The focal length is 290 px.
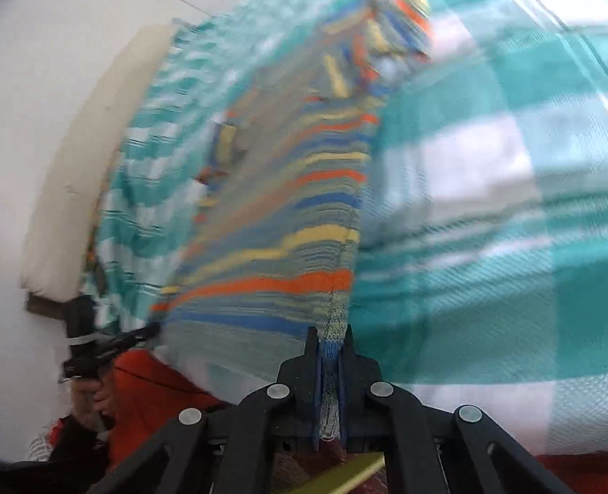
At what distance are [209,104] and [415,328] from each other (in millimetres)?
820

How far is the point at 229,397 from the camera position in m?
0.275

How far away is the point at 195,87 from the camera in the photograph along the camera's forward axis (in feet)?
3.183

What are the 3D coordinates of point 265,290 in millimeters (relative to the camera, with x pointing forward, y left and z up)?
(223, 31, -35)

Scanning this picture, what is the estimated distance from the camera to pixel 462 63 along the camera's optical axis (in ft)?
0.581

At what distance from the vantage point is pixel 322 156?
24.1 centimetres

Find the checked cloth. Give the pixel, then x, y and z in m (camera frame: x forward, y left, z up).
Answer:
[531,221], at (0.115, -0.119, 0.015)

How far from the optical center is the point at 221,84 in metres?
0.725

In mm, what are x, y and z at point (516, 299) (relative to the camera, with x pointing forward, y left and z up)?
(108, -103, -24)

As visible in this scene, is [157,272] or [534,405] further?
[157,272]

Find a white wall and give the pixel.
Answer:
(9, 129)

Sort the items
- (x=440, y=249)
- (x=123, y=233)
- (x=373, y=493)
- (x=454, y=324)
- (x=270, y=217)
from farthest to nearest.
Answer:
(x=123, y=233), (x=373, y=493), (x=270, y=217), (x=440, y=249), (x=454, y=324)

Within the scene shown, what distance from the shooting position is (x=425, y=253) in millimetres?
159

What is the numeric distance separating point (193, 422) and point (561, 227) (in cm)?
17.7

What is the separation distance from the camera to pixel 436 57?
0.655ft

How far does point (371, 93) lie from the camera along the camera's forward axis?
246 millimetres

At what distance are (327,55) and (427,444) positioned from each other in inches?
16.90

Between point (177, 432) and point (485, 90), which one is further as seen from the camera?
point (485, 90)

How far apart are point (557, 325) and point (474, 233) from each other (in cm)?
7.0
